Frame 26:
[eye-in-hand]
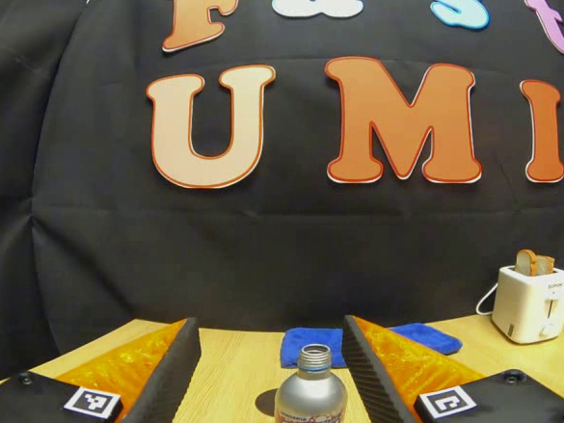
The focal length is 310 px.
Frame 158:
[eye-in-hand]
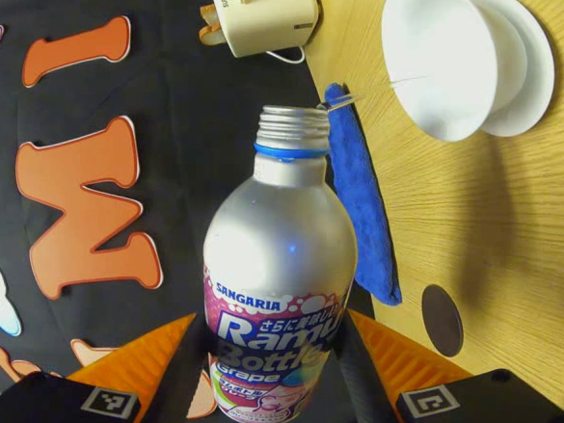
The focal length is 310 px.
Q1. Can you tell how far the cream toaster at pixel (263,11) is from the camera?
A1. 35.0cm.

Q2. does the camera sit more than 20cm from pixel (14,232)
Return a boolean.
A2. True

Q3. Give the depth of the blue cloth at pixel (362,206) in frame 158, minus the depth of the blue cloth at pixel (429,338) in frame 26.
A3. -8.2cm.

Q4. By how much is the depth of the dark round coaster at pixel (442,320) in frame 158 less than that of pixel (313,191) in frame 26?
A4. 30.9cm.

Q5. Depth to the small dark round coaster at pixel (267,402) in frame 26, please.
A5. 35.0cm.

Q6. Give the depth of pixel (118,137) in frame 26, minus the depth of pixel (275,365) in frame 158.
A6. 46.8cm.

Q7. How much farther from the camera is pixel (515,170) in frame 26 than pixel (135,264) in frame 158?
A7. 9.1cm.

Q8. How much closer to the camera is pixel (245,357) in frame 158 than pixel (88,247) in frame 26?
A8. 47.9cm.

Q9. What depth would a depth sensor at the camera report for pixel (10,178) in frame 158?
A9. 49.2cm.

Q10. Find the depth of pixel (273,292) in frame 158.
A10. 9.8cm.

